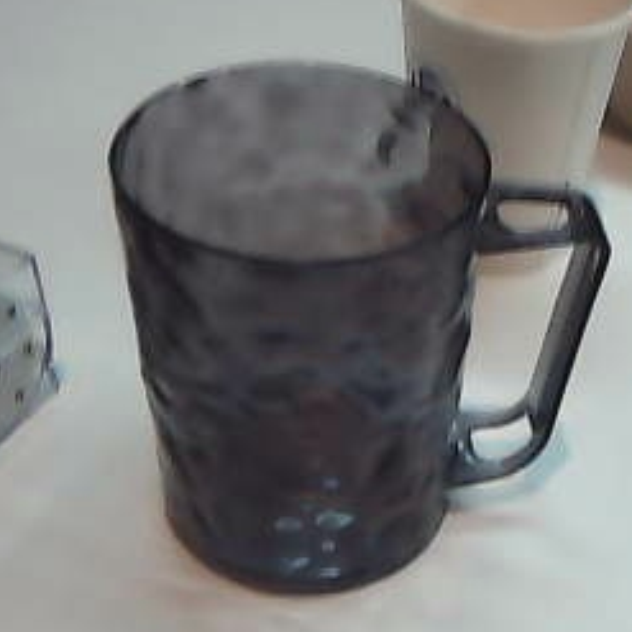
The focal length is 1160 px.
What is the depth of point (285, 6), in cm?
50.1
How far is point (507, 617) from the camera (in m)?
0.279
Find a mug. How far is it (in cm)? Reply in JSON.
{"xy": [316, 333], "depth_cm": 22.2}
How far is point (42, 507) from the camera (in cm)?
29.1
